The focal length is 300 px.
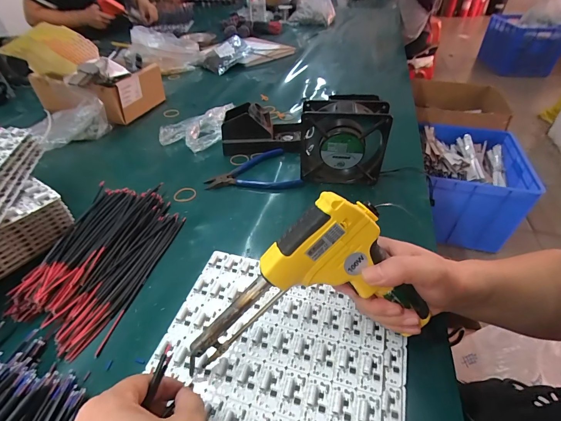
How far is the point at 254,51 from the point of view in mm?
979

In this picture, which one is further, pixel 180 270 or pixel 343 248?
pixel 180 270

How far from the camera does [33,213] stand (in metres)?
0.352

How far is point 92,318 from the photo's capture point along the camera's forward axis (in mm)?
306

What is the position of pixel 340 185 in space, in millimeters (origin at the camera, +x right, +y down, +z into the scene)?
(94, -40, 471)

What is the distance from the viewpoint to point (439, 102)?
1.780 m

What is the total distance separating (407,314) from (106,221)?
0.378 meters

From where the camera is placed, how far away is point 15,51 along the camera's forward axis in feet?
1.875

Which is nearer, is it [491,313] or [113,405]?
[113,405]

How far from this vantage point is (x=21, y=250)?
1.185 feet

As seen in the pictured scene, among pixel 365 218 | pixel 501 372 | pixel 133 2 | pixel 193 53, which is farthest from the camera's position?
pixel 133 2

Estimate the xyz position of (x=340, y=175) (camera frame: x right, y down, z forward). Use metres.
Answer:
(0.094, -0.055, 0.467)

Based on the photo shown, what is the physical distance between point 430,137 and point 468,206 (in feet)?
1.455

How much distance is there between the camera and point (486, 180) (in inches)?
53.12

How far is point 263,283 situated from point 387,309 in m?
0.104

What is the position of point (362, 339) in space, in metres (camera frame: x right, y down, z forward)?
(0.074, 0.117, 0.272)

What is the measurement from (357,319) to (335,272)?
0.089 metres

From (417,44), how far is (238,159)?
2.100m

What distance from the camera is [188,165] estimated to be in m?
0.550

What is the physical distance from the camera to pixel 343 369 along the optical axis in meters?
0.252

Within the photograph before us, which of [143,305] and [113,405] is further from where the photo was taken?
[143,305]

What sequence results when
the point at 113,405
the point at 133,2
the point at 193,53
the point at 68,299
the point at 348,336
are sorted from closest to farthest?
the point at 113,405 → the point at 348,336 → the point at 68,299 → the point at 193,53 → the point at 133,2

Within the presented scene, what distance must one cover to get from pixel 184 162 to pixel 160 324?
0.333 m
